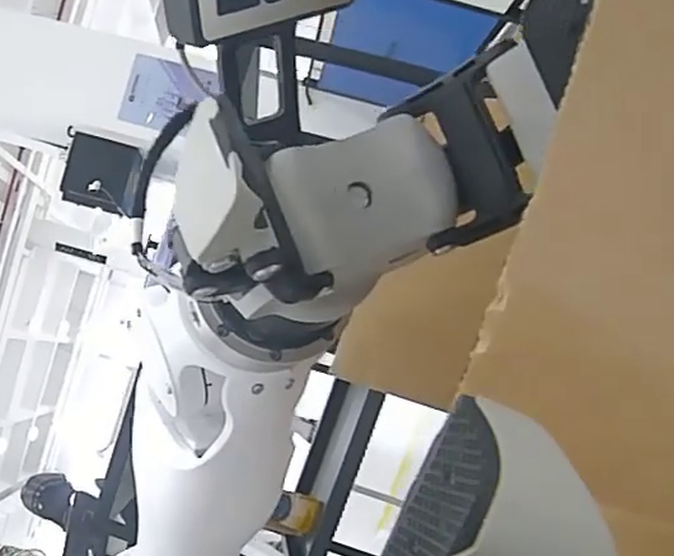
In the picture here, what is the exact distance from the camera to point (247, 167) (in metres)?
0.187

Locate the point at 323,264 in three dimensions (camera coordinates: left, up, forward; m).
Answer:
(0.005, 0.003, 0.200)

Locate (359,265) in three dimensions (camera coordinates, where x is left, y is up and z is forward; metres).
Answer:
(-0.006, 0.002, 0.204)

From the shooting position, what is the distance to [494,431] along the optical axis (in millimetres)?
98

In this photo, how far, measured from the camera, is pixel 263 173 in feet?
0.632

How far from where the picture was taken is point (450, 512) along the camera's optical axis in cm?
9.3

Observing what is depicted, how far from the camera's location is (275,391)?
310 mm

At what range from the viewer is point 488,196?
20.5 cm

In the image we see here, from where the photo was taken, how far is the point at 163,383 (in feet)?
1.061

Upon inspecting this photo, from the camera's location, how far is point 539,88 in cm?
19.5

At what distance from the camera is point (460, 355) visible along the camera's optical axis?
488 mm
